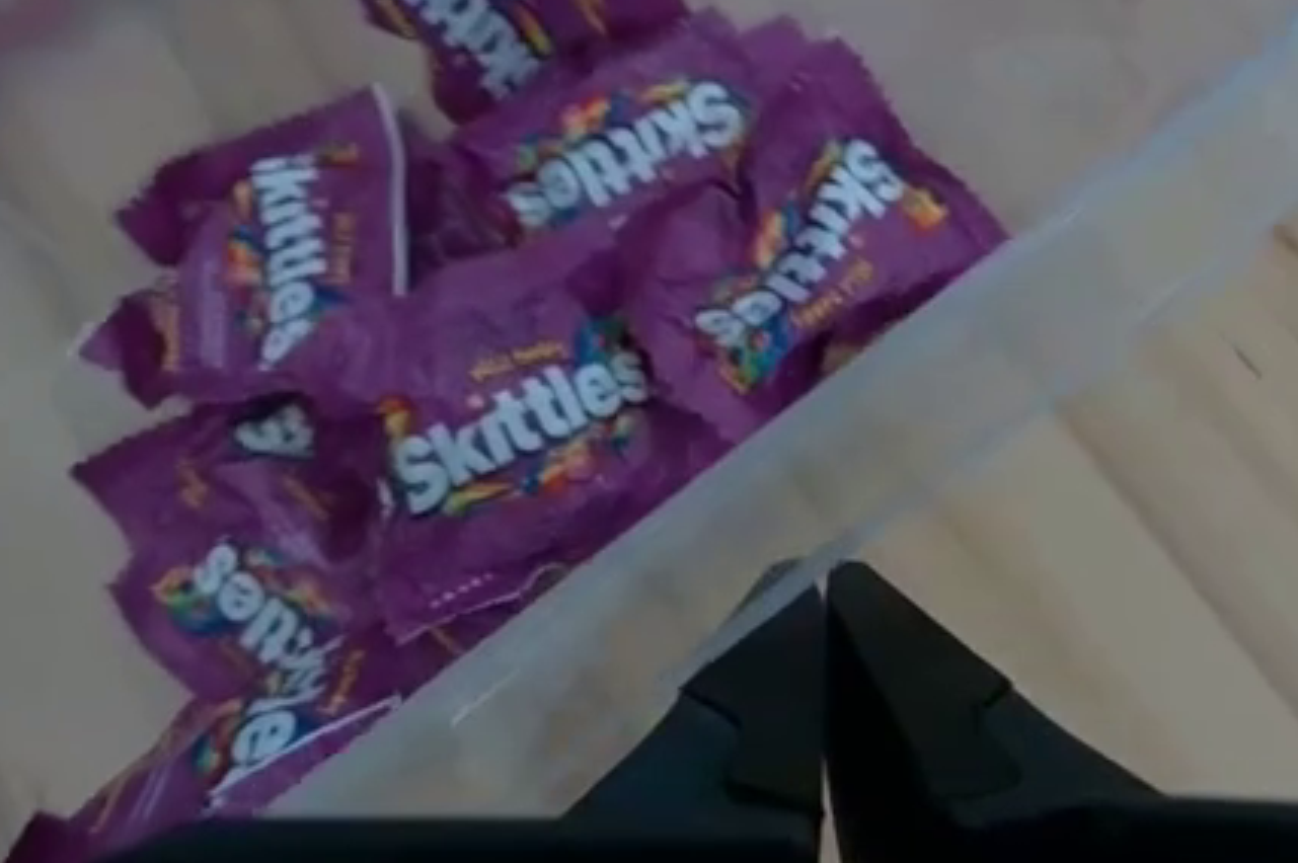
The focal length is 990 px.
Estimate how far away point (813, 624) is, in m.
0.088
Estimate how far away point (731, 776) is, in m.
0.062
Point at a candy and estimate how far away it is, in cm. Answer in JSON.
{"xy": [782, 278], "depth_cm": 20.2}
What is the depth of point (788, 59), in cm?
20.6
